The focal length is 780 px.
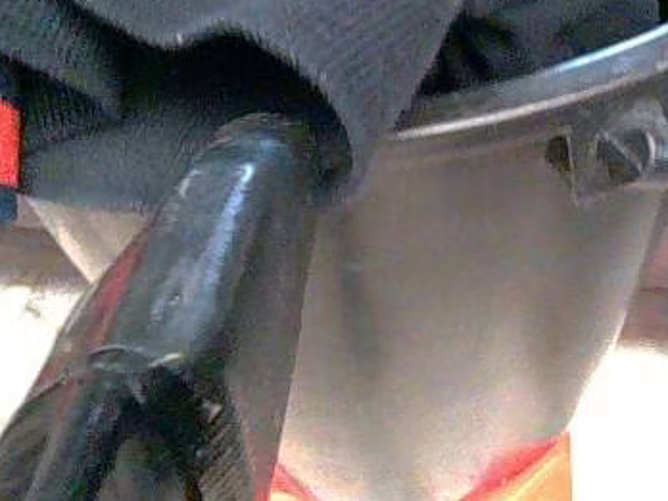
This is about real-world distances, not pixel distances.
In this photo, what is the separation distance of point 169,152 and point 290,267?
0.036 m

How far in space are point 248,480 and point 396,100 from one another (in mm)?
55

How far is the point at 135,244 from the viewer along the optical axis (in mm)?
69

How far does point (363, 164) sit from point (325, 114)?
1.1cm

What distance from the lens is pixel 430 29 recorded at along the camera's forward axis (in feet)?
0.363

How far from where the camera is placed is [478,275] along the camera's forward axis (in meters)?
0.179

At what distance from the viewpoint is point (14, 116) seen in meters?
0.102

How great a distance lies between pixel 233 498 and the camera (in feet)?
0.225

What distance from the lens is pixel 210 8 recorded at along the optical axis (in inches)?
3.74

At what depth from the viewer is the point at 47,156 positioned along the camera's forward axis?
10.9 centimetres

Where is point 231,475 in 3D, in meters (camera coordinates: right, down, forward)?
(-0.008, 0.018, 0.067)

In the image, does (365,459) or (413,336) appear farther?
(365,459)

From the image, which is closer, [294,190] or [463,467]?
[294,190]

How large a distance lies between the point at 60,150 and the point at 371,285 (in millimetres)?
84

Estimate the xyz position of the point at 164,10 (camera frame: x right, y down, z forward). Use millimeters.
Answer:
(-21, -29, 94)

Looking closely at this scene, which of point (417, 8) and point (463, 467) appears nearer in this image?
point (417, 8)

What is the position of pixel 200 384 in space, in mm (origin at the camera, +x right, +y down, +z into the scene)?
(-10, 10, 59)

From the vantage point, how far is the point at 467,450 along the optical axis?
31.8cm

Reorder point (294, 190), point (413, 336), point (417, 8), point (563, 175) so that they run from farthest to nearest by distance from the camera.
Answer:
point (413, 336), point (563, 175), point (417, 8), point (294, 190)

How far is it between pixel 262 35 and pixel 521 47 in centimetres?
8.5

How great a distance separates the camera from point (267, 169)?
0.250 feet

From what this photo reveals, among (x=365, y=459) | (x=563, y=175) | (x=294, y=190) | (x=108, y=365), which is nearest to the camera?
(x=108, y=365)
